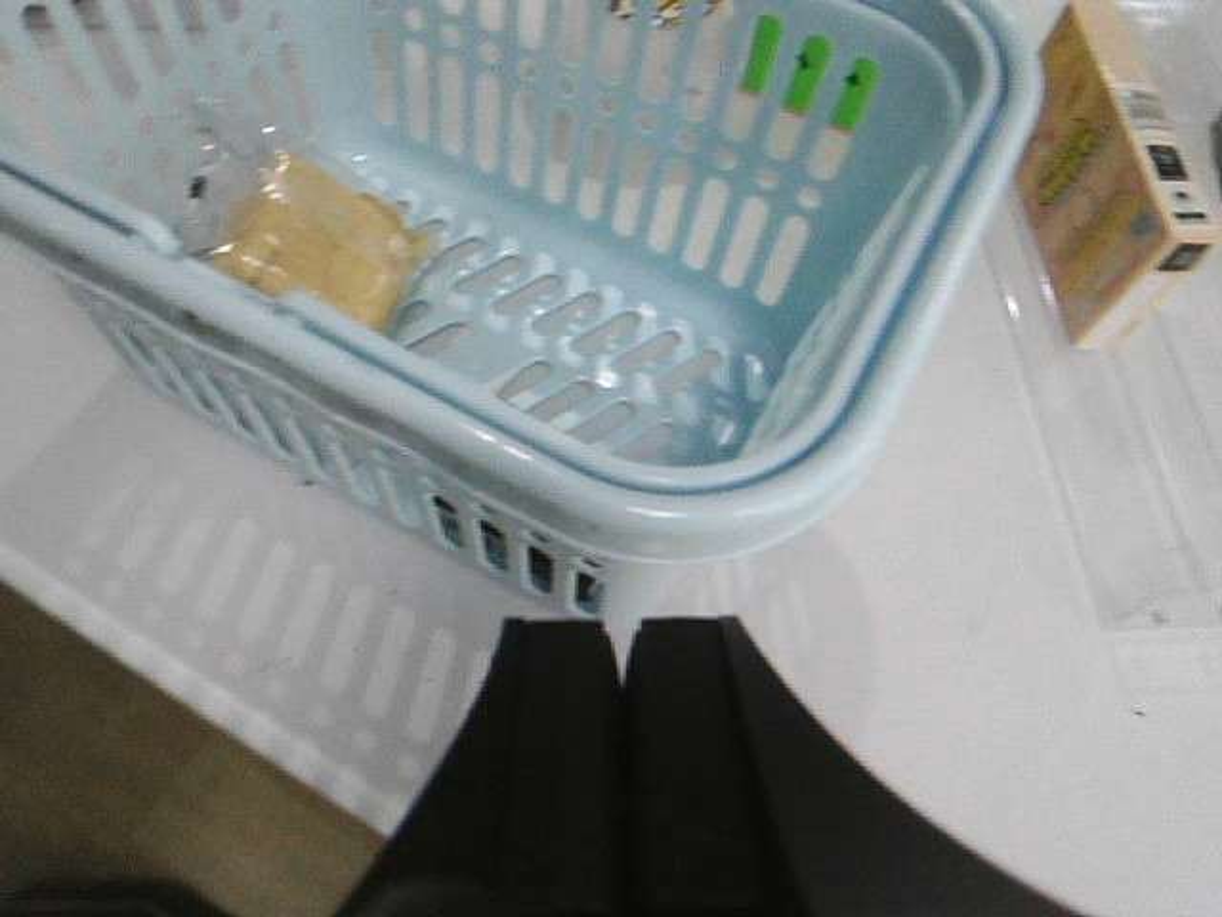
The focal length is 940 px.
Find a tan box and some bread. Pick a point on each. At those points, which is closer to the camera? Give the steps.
Tan box: pixel (1117, 163), depth ≈ 42.6 cm
Bread: pixel (314, 247), depth ≈ 38.6 cm
Comparison: 38.6 < 42.6
Answer: bread
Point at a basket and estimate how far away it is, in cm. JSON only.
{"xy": [825, 455], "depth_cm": 21.3}
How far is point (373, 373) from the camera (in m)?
0.212
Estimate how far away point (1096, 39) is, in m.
0.450
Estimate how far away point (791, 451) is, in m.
0.214
